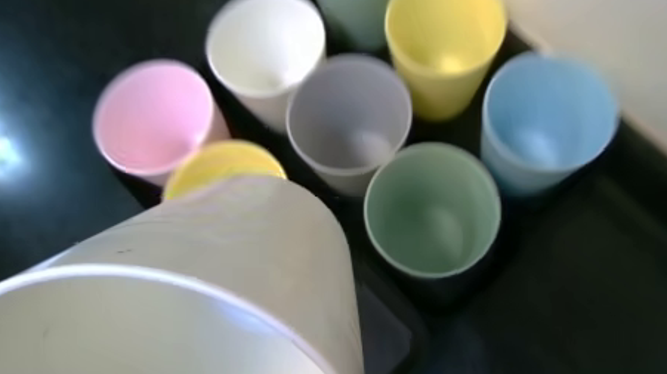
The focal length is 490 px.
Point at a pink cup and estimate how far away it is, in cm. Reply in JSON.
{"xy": [157, 114], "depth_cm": 32.9}
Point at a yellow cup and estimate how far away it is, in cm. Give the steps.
Location: (229, 158)
Opposite edges: (171, 174), (273, 156)
Apparent span = √((273 − 171)² + (174 − 156)²) = 104 px
True span ≈ 6.2 cm
Distance = focal length × true span / apparent span = 490 × 6.2 / 104 = 29.2 cm
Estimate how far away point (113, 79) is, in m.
0.410
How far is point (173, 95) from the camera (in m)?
0.323
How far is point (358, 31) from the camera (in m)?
0.343
